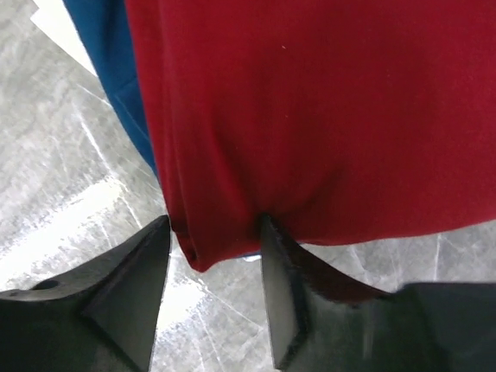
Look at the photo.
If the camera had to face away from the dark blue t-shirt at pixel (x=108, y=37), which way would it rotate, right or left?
Right.

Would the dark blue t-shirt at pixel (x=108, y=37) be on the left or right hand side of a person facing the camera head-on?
Right.

